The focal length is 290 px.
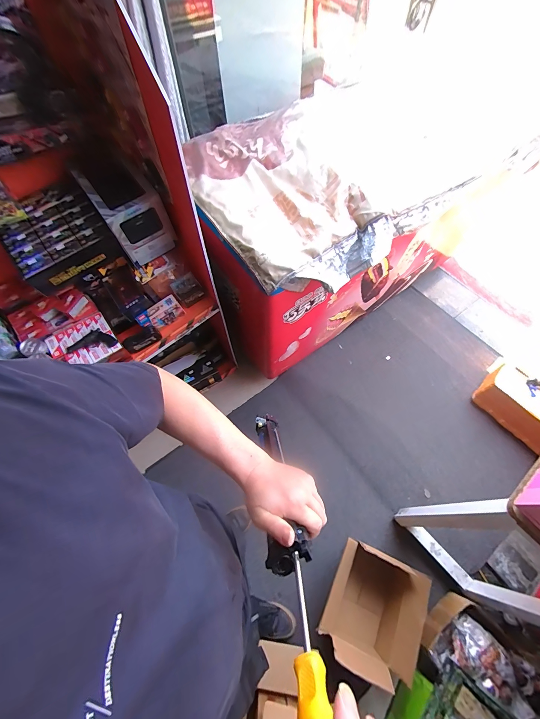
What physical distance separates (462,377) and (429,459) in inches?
19.98

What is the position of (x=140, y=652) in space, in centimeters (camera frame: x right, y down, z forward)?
(-9.9, 22.4, 22.2)

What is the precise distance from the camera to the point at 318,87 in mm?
1420

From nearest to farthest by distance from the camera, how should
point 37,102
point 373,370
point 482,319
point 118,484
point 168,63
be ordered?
point 118,484
point 37,102
point 168,63
point 373,370
point 482,319

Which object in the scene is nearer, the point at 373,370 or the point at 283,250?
the point at 283,250

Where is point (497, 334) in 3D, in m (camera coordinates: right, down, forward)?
(1.340, -0.150, 1.716)

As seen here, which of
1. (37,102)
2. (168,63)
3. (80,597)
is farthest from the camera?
(168,63)

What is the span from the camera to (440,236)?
1418mm

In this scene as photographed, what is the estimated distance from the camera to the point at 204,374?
4.297 feet

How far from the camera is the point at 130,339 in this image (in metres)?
0.976

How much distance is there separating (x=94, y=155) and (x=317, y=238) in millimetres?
667

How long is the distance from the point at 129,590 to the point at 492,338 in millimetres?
2062

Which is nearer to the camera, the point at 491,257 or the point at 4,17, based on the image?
the point at 4,17

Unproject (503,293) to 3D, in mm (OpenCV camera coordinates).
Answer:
(1460, -411, 1825)

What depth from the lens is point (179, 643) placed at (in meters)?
0.257

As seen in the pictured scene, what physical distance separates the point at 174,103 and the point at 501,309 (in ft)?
6.763

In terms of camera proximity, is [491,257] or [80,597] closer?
[80,597]

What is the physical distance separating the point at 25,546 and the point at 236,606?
299mm

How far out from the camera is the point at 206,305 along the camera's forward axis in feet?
3.543

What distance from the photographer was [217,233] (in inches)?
35.88

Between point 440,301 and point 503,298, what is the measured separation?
409 millimetres

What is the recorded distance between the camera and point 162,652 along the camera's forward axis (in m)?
0.238

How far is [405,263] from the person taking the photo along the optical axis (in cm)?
143.0
